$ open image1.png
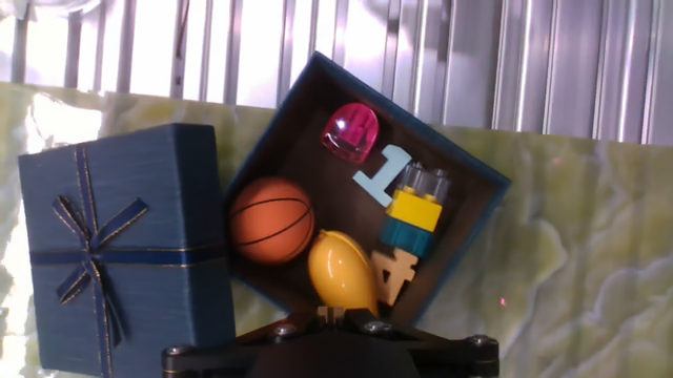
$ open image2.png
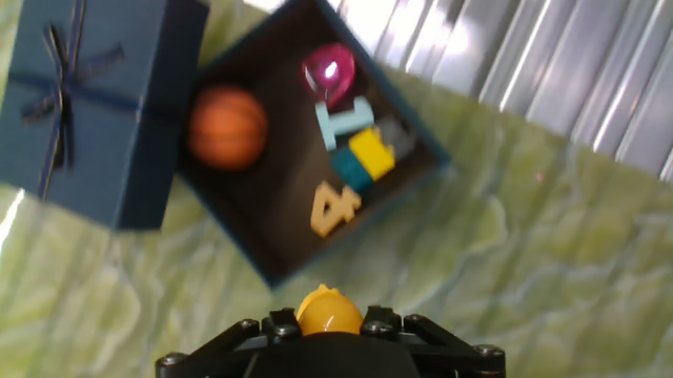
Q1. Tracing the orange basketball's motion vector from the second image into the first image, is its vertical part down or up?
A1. down

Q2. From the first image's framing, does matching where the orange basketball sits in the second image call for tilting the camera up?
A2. no

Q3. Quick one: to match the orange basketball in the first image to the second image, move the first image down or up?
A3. up

